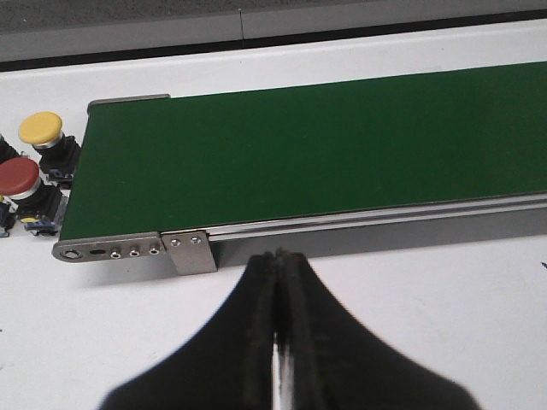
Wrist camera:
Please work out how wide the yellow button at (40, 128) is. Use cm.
3.6 cm.
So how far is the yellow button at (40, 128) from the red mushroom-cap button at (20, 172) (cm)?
5.1 cm.
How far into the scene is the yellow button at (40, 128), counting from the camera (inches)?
14.8 in.
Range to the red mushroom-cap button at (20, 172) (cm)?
34.6 cm.
